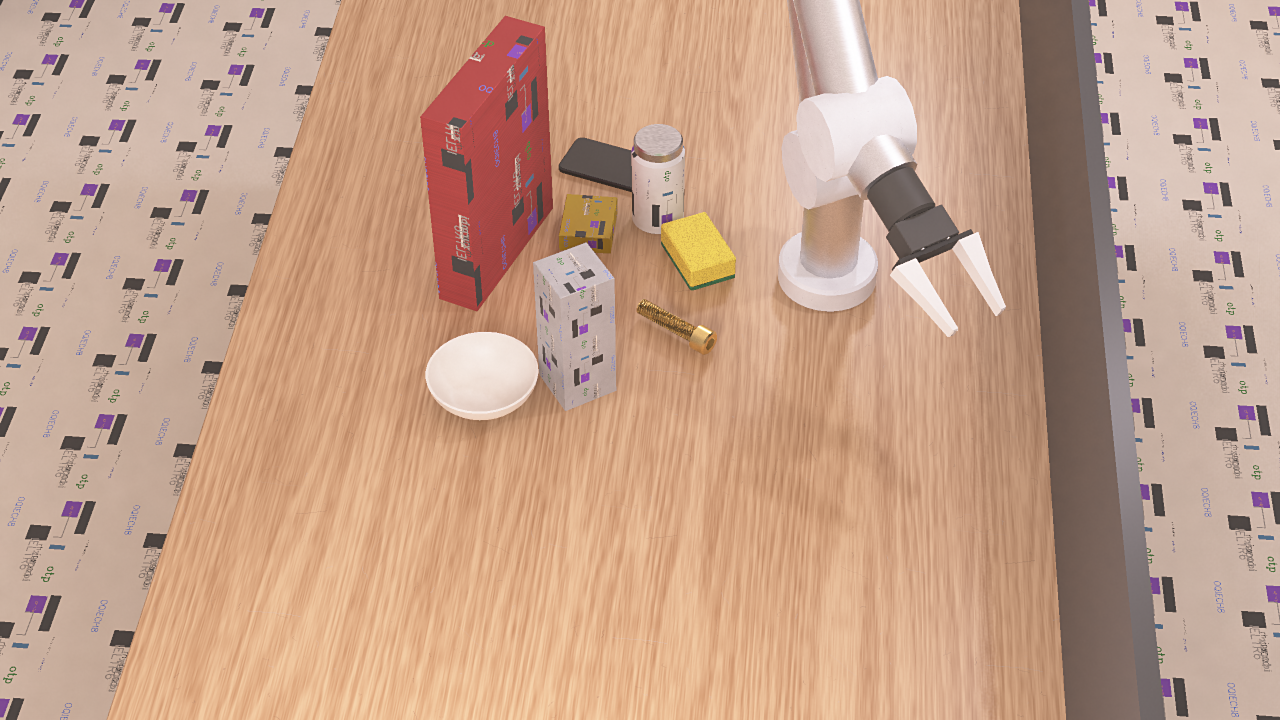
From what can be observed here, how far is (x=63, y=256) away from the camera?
3.616 m

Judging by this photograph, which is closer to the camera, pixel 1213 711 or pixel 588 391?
pixel 588 391

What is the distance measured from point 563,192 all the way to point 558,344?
38.8cm

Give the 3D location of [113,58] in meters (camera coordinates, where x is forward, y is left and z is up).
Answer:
(4.018, 1.057, 0.605)

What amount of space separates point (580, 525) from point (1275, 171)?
208.3 centimetres

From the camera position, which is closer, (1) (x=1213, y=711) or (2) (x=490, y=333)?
(2) (x=490, y=333)

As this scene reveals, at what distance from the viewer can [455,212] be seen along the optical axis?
7.634 ft

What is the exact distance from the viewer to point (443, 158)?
2273 millimetres

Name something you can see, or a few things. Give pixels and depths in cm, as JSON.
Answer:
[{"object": "bowl", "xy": [482, 375], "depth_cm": 235.5}, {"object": "box", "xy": [489, 161], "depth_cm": 232.7}]

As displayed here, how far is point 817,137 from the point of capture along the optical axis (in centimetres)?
216.0

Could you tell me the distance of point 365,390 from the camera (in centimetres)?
234.4

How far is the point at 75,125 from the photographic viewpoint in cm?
387.2

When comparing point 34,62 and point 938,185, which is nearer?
point 938,185

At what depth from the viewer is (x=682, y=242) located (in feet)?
8.097

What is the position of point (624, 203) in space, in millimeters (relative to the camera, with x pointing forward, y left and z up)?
(2570, 20, 201)

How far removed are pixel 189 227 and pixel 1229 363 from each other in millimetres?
1867

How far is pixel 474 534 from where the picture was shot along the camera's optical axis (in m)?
2.194

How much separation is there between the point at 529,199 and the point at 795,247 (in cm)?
33.4
